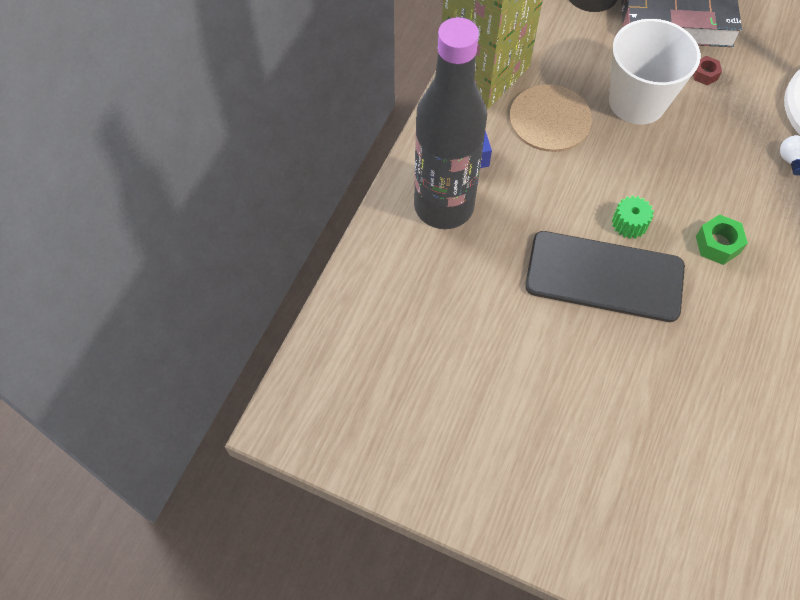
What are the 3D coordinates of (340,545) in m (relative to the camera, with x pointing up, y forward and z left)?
(-0.454, 1.576, 0.110)

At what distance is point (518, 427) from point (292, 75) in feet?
2.88

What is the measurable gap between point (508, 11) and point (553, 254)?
0.749ft

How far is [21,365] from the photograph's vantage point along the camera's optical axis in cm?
99.9

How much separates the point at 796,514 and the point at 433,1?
1.78 meters

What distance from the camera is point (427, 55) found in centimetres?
211.3

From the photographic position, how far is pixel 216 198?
1.32m

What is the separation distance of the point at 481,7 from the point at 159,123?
0.48 m

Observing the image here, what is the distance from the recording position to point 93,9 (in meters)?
0.88

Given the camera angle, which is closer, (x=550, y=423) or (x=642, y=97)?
(x=550, y=423)

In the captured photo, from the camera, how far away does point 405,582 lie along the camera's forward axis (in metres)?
1.55

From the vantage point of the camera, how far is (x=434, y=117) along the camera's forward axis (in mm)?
696

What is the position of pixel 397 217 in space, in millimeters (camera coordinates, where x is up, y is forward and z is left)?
(81, 835, 2)

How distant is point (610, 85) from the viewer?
0.88m

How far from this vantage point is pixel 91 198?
3.294 feet

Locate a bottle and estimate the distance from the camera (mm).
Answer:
(450, 131), 699 mm

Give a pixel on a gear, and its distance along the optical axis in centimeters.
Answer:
[632,217], 80.6 centimeters

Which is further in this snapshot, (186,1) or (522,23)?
(186,1)

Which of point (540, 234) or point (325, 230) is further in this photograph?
point (325, 230)
